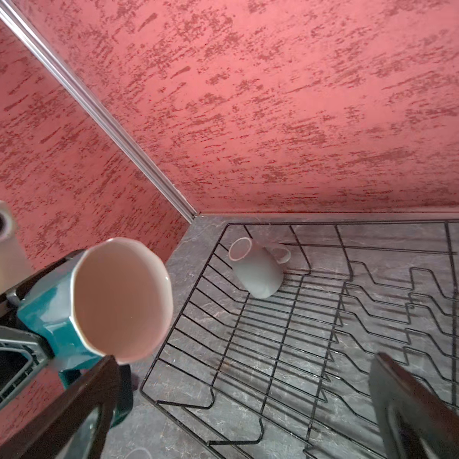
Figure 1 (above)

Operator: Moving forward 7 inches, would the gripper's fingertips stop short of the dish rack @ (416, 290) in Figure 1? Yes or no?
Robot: yes
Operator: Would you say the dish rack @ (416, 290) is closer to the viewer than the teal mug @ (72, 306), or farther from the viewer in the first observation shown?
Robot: farther
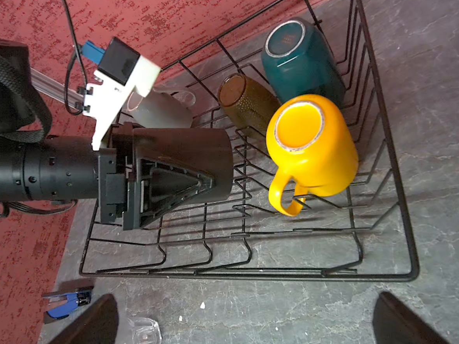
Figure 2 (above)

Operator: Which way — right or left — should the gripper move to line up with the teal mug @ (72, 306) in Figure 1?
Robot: left
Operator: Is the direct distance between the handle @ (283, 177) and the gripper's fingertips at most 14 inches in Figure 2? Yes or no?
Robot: yes
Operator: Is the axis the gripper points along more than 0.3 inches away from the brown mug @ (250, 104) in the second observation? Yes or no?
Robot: yes
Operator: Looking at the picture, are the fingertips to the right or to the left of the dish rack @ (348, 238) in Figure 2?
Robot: left
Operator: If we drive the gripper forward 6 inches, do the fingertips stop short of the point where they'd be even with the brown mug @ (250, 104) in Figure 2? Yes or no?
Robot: yes
